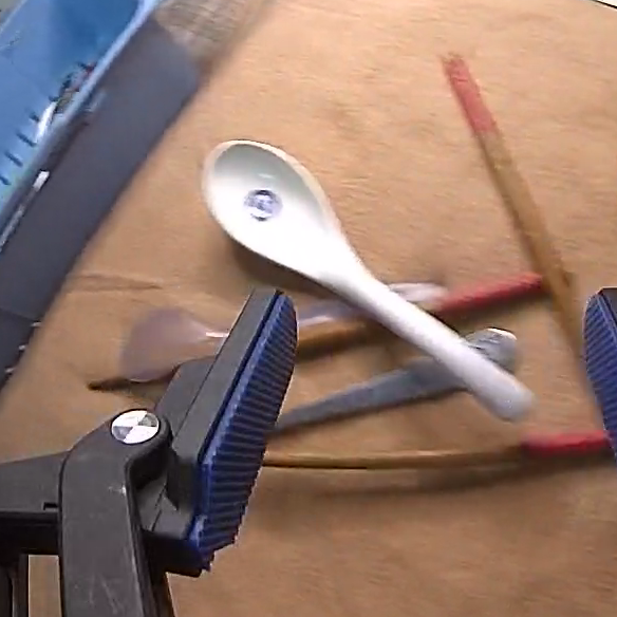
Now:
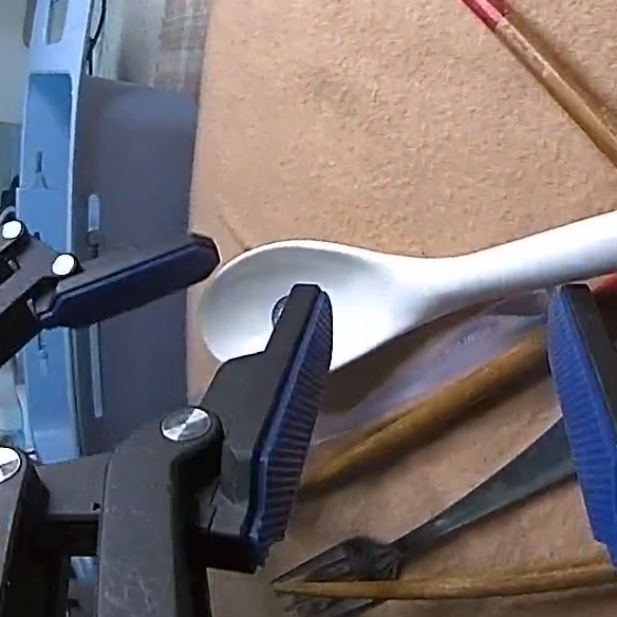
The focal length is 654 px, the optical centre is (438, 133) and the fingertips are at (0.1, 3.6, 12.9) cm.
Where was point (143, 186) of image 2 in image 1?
[137, 105]
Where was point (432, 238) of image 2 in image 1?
[374, 231]
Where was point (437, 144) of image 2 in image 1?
[404, 180]
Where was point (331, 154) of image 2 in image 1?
[320, 156]
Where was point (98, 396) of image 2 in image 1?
[3, 241]
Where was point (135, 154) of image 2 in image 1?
[145, 82]
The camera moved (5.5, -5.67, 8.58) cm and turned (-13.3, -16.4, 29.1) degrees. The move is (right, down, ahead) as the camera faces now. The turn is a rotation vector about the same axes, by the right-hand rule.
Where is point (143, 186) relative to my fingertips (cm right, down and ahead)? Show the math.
Same point in image 1: (137, 105)
Lens distortion: large, but it mostly cancels out here
With the camera's turn undone = (137, 105) rotated by (13.3, 16.4, -29.1) degrees = (319, 60)
Parallax in x = 319 − 143 = 176 px
Pixels from centre = 319 − 438 = -119 px
Depth = (focal length × move right − pixels from centre × move ahead) ÷ parallax = (654 × 5.5 − (-119) × 8.58) ÷ 176 = (3597 − (-1021.02)) ÷ 176 = 4618.02 ÷ 176 = 26.2 cm
Right of the camera ≈ -12.8 cm
Down from the camera ≈ 2.3 cm
From the fingertips = (right, down, depth) − fingertips = (-12.8, 2.3, 26.2) − (0.1, 3.6, 12.9) = (-12.9, -1.3, 13.3) cm
Is that point where the fingertips would close? no
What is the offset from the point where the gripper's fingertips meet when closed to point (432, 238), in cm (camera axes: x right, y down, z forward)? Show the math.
Same point in image 1: (374, 231)
Lens distortion: small
With the camera's turn undone = (374, 231) rotated by (13.3, 16.4, -29.1) degrees = (574, 56)
Parallax in y = 56 − 238 = -182 px
Pixels from centre = 56 − 133 = -77 px
Depth = (focal length × move down − pixels from centre × move ahead) ÷ parallax = (654 × (-5.67) − (-77) × 8.58) ÷ (-182) = (-3708.18 − (-660.66)) ÷ (-182) = -3047.52 ÷ (-182) = 16.7 cm
Right of the camera = (x − centre x) × depth ÷ focal length = (432 − 438) × 16.7 ÷ 654 = -0.2 cm
Down from the camera = (y − centre y) × depth ÷ focal length = (238 − 133) × 16.7 ÷ 654 = 2.7 cm
From the fingertips = (right, down, depth) − fingertips = (-0.2, 2.7, 16.7) − (0.1, 3.6, 12.9) = (-0.3, -0.9, 3.8) cm
Is that point where the fingertips would close? no
